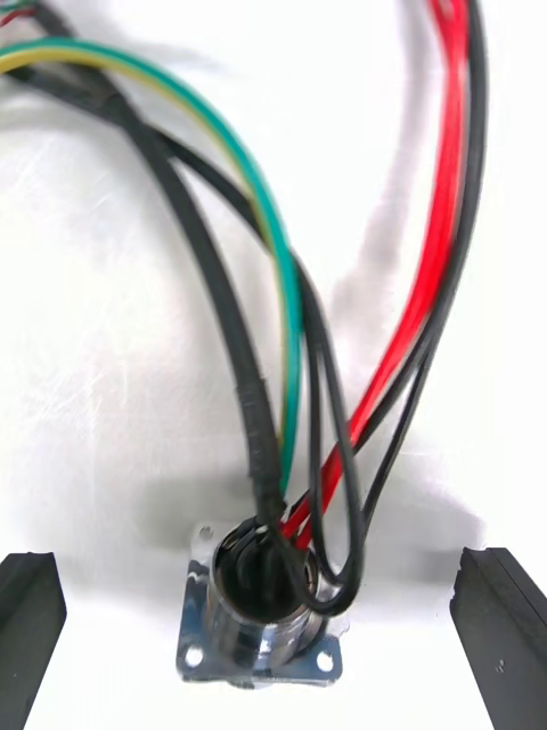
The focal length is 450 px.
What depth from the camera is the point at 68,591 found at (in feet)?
0.437

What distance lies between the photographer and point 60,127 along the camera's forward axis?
10.2 centimetres

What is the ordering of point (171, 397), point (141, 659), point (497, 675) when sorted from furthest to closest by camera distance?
point (141, 659) > point (171, 397) > point (497, 675)

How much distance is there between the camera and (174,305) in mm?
108

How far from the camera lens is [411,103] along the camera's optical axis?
0.298 feet

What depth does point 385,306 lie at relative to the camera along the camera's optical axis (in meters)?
0.101

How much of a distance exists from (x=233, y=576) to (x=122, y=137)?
98mm

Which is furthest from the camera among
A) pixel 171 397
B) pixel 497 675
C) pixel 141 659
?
pixel 141 659

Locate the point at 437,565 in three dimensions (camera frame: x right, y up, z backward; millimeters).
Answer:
(43, -52, -114)

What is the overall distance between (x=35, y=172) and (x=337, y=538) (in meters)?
0.115

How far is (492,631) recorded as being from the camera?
8.8 centimetres

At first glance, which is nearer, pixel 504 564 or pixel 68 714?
pixel 504 564

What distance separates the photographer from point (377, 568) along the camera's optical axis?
11.7cm

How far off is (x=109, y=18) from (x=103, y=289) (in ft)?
0.190

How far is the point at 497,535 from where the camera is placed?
0.359 feet

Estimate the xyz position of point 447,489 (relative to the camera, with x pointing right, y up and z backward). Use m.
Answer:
(0.043, -0.031, -0.109)

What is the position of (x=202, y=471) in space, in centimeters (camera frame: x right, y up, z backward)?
(-1.8, -2.8, -11.7)

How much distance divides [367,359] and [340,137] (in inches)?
1.92

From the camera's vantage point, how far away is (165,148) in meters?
0.092

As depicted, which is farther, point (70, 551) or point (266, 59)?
point (70, 551)

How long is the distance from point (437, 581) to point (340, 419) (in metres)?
0.059
